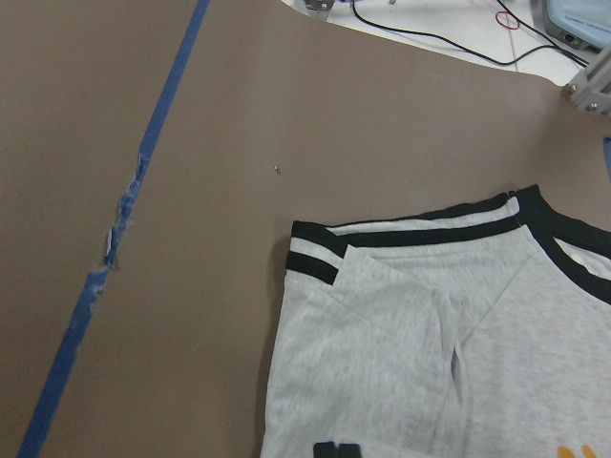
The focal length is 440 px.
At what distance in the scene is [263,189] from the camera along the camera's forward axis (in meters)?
0.319

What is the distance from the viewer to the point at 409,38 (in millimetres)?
621

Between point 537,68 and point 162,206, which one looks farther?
point 537,68

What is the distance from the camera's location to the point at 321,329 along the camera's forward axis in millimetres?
278

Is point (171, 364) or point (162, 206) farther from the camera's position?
point (162, 206)

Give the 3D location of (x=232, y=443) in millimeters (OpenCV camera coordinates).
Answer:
(-39, 113, 237)

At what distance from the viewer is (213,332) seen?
262 millimetres

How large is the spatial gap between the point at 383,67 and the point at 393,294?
0.225 metres

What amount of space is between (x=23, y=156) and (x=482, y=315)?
326 millimetres

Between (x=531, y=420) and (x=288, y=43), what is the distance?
349 millimetres

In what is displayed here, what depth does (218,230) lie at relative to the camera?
0.295 meters

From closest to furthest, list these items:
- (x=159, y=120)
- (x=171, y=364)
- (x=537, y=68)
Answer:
(x=171, y=364) → (x=159, y=120) → (x=537, y=68)

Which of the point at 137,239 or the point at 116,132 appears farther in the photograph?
the point at 116,132

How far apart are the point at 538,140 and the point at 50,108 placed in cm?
40.8

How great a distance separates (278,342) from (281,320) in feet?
0.046

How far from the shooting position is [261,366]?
0.260 metres

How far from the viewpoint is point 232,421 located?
0.794 ft

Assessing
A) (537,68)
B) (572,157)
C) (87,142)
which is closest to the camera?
(87,142)

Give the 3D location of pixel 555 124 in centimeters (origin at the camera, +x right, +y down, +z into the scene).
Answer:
(24.0, -10.3, 42.7)

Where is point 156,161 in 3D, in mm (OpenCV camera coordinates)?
(-104, -49, 309)

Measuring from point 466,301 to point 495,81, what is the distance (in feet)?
0.810

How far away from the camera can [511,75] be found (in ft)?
1.465

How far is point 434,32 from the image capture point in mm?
640
